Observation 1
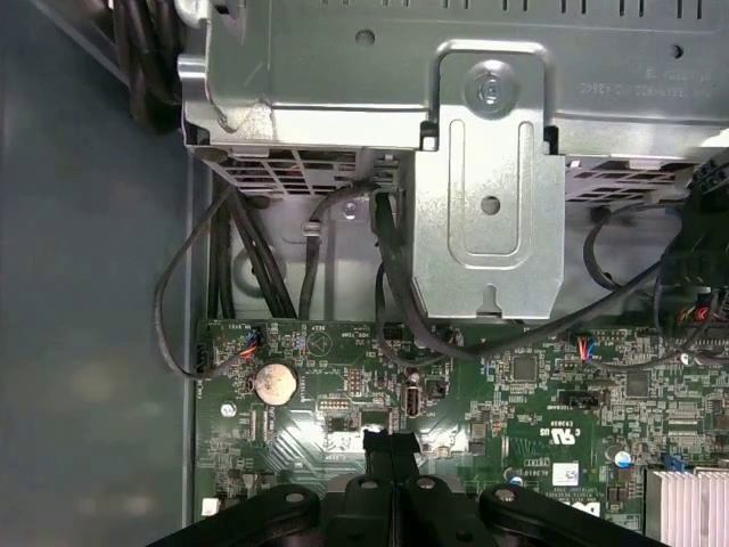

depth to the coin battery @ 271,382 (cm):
21.8
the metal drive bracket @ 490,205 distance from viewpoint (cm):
14.4
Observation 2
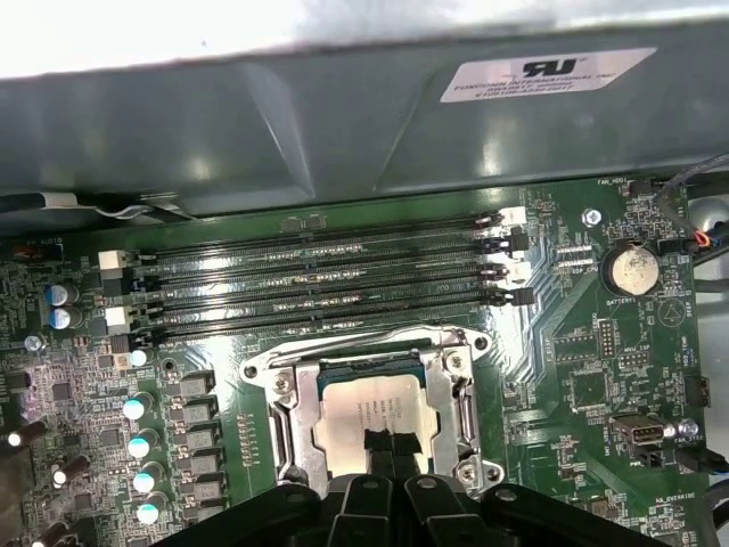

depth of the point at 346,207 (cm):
18.2
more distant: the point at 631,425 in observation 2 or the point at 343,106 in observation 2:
point at 631,425 in observation 2
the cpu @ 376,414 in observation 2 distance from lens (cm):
17.9
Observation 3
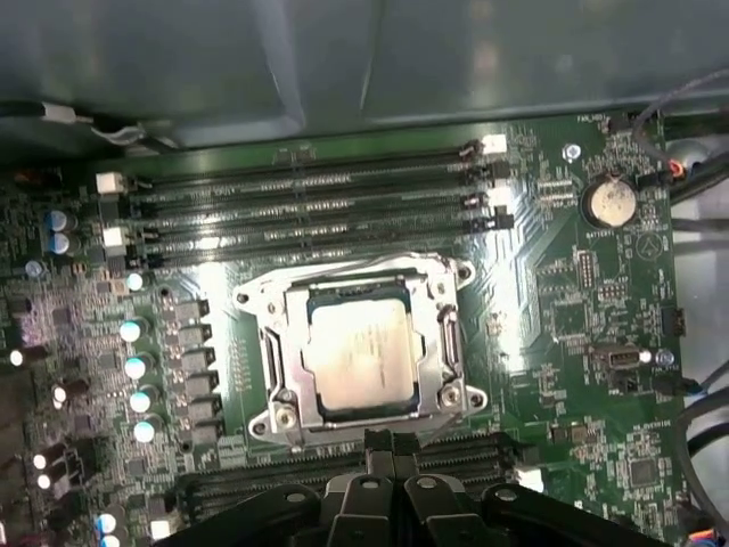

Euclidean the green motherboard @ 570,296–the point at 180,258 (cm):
17.0
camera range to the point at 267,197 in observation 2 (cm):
17.0
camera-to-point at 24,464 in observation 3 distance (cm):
18.7
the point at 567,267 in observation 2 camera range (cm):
19.0
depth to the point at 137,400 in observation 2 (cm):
17.4
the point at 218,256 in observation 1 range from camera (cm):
23.8
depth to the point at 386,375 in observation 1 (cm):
22.6
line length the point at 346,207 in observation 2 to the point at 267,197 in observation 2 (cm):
3.2
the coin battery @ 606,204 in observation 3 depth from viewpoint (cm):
19.3
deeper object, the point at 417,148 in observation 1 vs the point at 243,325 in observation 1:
point at 243,325 in observation 1
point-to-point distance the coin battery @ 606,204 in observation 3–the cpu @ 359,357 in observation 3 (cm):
12.4
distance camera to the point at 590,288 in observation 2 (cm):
19.1
